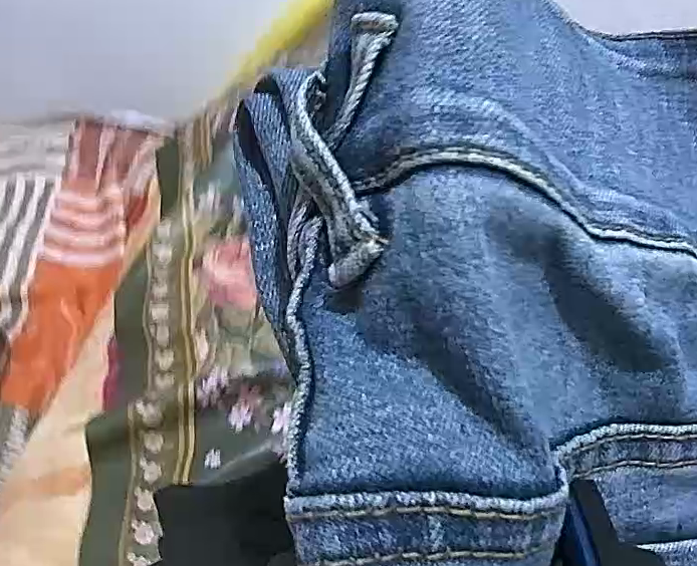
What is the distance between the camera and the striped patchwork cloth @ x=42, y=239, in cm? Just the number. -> 57.1
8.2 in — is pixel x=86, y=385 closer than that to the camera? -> no
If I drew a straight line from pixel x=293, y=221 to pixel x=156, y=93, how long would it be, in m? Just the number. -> 1.268
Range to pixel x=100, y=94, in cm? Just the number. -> 121.9
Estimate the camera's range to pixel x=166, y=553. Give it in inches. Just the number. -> 9.8
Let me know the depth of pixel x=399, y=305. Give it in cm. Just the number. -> 9.1
